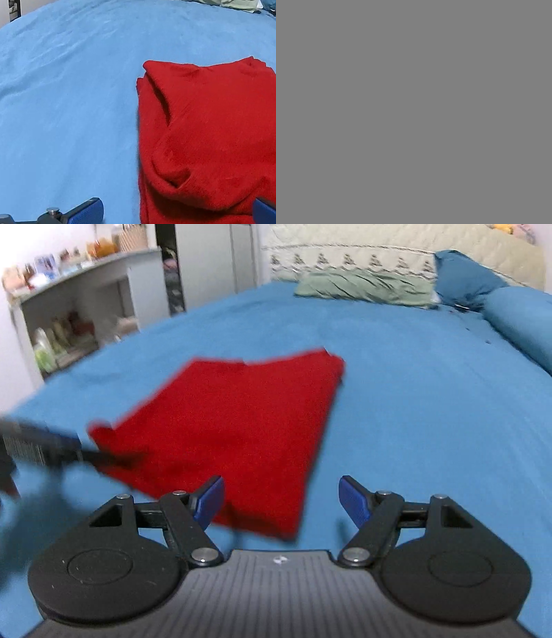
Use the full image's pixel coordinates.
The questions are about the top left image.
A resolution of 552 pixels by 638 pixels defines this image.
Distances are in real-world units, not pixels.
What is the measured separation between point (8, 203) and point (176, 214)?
136 millimetres

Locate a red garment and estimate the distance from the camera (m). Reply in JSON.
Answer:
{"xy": [226, 145], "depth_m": 0.160}

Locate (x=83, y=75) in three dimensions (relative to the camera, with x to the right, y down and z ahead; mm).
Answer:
(-79, -54, 326)

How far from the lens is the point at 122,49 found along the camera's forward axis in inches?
16.32

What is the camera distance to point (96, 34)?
475mm

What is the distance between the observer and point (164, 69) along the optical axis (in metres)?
0.273

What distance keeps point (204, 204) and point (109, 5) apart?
2.445 ft

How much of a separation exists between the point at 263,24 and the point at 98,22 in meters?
0.654

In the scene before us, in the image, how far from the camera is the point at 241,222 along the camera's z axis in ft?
0.466

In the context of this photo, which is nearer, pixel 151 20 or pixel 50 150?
pixel 50 150

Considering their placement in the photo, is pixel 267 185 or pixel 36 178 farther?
pixel 36 178

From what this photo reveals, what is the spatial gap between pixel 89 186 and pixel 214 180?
0.098m

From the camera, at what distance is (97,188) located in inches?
6.95

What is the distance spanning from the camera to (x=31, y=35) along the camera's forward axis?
0.457m

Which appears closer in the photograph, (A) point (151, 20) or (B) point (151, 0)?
(A) point (151, 20)

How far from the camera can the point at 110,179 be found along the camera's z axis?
0.602 ft

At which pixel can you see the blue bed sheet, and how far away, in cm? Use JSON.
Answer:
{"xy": [40, 101], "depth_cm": 27.0}

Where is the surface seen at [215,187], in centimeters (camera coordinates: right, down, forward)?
(5.1, 4.9, 13.9)

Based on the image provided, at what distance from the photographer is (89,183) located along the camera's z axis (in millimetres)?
179
